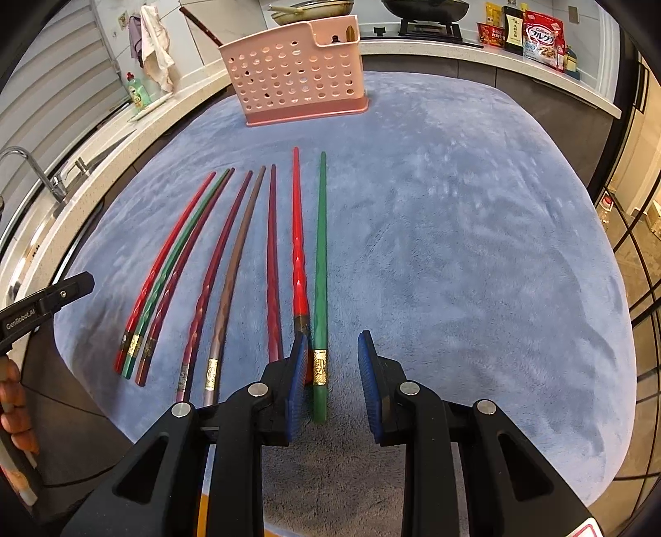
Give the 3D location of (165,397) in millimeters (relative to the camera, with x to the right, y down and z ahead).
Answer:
(-116, 84, 136)

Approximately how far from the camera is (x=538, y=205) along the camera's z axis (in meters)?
0.169

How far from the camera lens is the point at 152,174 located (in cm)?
32.7

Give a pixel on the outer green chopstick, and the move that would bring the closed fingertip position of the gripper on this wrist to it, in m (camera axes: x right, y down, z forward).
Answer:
(320, 264), offset (-0.009, -0.045, 0.041)

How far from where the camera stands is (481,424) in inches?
2.26

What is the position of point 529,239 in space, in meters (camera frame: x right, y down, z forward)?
(0.154, -0.029, 0.154)

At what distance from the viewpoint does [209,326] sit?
0.529 ft

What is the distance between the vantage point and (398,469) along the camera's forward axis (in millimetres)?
100

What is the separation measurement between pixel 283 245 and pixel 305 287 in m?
0.043

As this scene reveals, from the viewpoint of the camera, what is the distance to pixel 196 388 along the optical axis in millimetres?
138

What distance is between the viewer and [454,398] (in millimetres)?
114

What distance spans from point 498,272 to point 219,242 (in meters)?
0.212

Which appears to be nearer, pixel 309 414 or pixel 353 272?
pixel 309 414

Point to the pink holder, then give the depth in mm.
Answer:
(296, 74), 251 mm

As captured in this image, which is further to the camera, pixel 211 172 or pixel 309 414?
pixel 211 172

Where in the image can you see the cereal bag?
[541,39]

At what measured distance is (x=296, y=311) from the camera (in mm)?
154

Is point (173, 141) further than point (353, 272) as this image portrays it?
Yes

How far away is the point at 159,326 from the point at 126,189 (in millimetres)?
347

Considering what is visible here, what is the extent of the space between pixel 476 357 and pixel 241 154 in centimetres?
32.0
